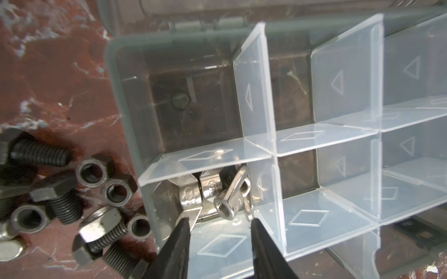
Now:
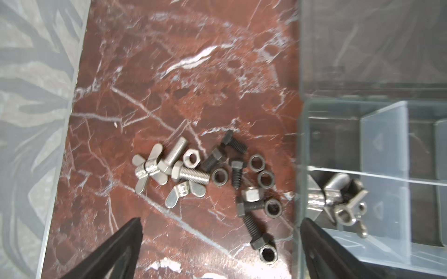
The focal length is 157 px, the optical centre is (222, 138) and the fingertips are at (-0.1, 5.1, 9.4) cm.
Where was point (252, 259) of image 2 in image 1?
out of view
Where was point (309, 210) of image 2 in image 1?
[187, 212]
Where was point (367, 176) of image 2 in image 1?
[248, 143]
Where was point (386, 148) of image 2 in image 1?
[254, 105]
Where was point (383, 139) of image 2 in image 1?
[251, 91]
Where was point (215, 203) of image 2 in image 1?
[53, 251]
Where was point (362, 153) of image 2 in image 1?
[240, 112]
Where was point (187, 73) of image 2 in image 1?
out of view
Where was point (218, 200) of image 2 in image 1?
[57, 244]
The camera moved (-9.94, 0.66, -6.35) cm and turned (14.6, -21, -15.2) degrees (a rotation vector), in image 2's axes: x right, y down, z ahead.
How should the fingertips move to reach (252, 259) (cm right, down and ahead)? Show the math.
Same point in image 1: out of view, so can't triangulate
Depth ≈ 19.8 cm
Right of the camera ≈ 3.8 cm
Down from the camera ≈ 14.2 cm
From the fingertips = (right, down, depth) - fingertips = (3.8, 14.2, 19.8) - (-0.1, 5.1, 9.4) = (3.9, 9.1, 10.4) cm
Is that point where the fingertips would close? no
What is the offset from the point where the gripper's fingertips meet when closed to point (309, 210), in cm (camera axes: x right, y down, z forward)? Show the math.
Same point in image 1: (187, 212)
Lens distortion: small
With the camera's turn undone = (187, 212) rotated by (-14.6, 21, 15.2) degrees = (218, 258)
Shift in x = 218 - 309 = -91 px
Pixels from centre = 218 - 222 = -4 px
Depth = (focal length * move right - pixels from centre * move ahead) / shift = (157 * (-9.94) - (-4) * (-6.35)) / (-91) = (-1560.58 - 25.4) / (-91) = -1585.98 / (-91) = 17.4 cm
Right of the camera ≈ 9.6 cm
Down from the camera ≈ 7.4 cm
From the fingertips = (right, down, depth) - fingertips = (9.6, 7.4, 17.4) - (-0.1, 5.1, 9.4) = (9.7, 2.3, 8.0) cm
Is that point where the fingertips would close? no
